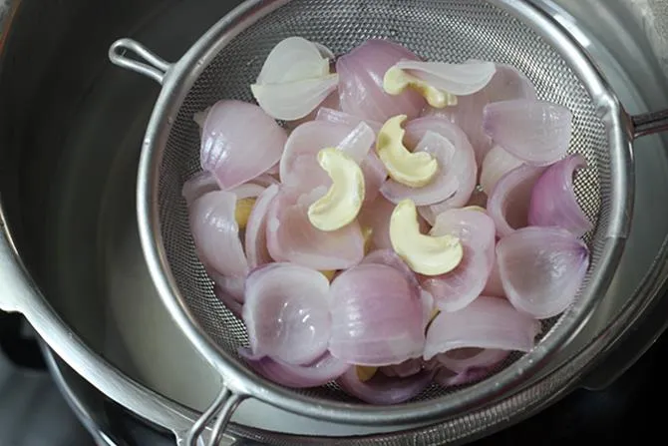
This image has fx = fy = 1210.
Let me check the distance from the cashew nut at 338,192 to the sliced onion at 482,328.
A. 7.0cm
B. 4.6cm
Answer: A
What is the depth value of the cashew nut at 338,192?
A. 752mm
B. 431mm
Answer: B
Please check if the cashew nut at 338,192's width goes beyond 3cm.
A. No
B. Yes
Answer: A
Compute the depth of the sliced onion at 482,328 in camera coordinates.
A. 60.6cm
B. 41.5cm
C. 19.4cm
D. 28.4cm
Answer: B
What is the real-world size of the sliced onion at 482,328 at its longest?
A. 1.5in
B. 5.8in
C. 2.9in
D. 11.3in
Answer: A
